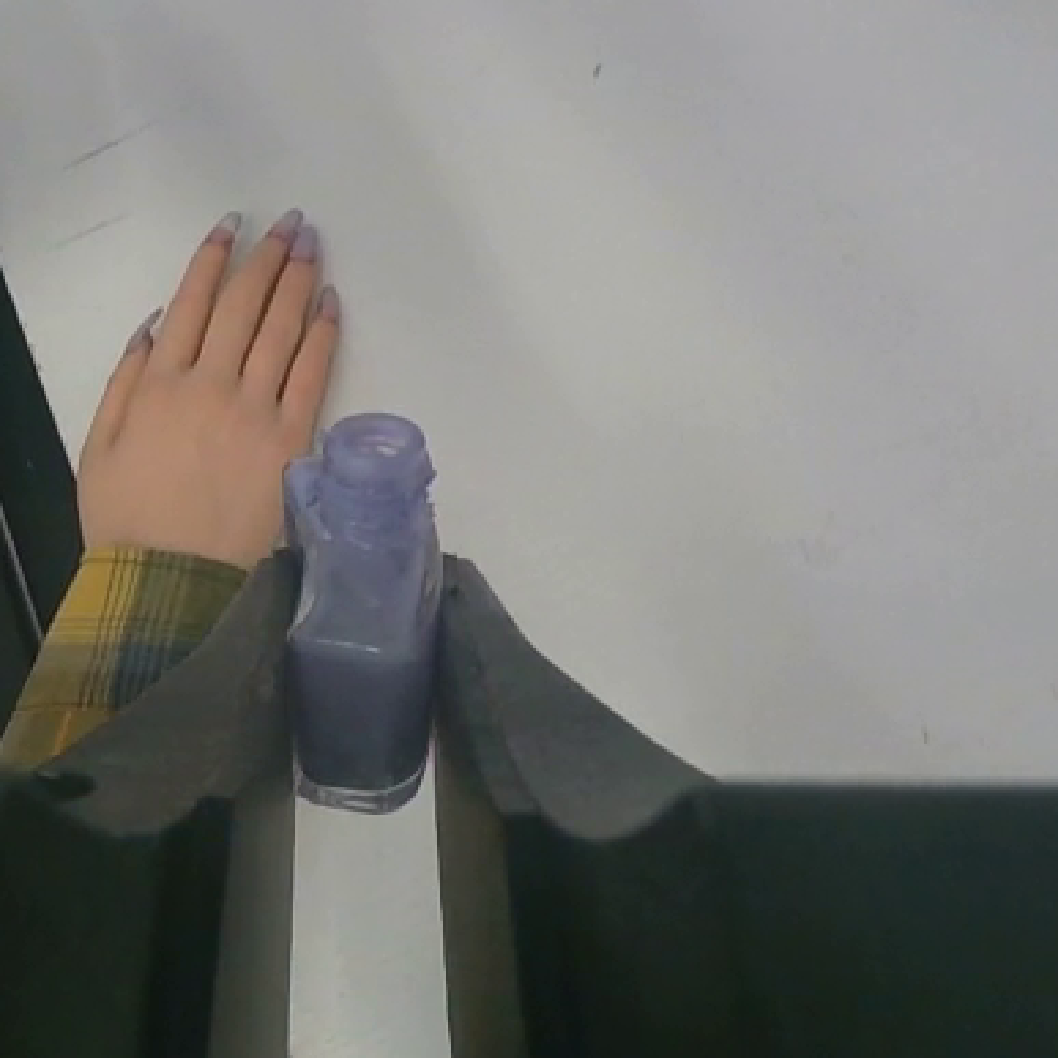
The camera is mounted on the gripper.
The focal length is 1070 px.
length the small purple bottle please
Measure in cm.
Answer: 4.5 cm.
Edge to edge, how wide is the small purple bottle (cm)?
Answer: 1.6 cm.
Please report the distance between the lens and the small purple bottle. Measure in cm.
Answer: 11.5 cm.
